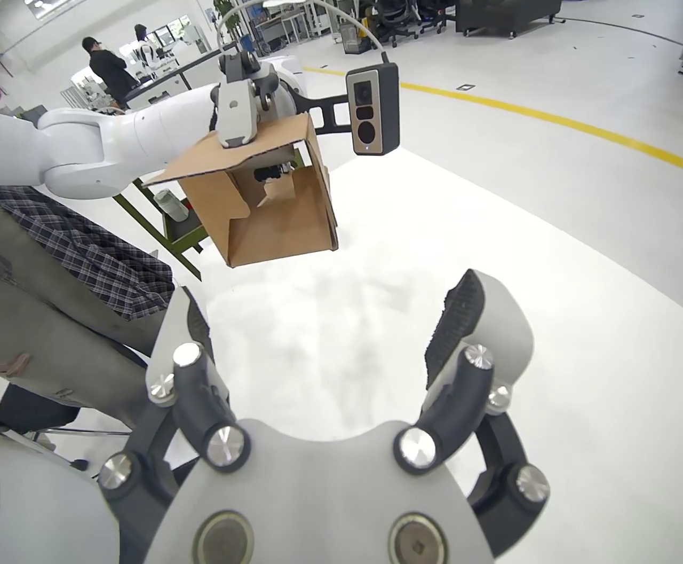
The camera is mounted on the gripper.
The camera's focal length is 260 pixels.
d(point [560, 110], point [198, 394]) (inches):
94
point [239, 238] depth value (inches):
8
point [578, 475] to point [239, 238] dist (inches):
15
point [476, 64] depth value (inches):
91
